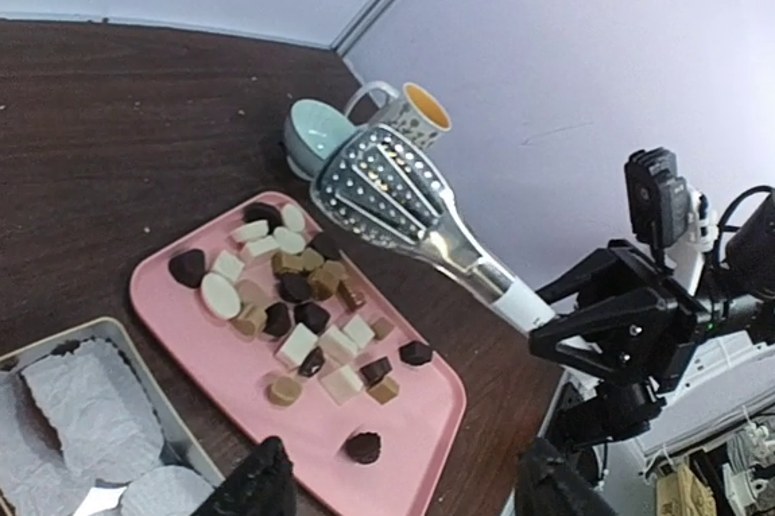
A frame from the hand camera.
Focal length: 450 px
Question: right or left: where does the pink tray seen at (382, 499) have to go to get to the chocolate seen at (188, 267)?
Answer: left

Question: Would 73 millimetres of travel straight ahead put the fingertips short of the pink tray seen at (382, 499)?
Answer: yep

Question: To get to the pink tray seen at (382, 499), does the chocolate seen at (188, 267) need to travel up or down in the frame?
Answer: down

